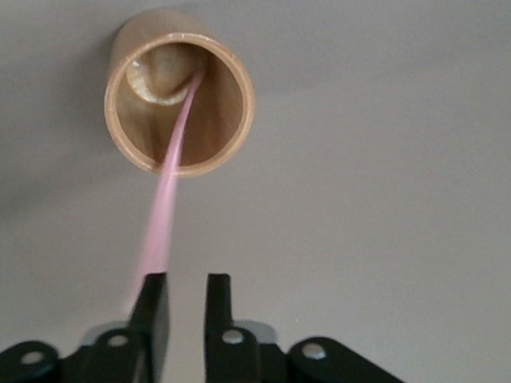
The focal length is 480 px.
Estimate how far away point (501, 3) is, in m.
0.40
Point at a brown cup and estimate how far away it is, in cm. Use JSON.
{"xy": [218, 123], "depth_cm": 31.4}
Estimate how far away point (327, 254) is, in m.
0.46
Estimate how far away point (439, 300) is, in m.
0.50
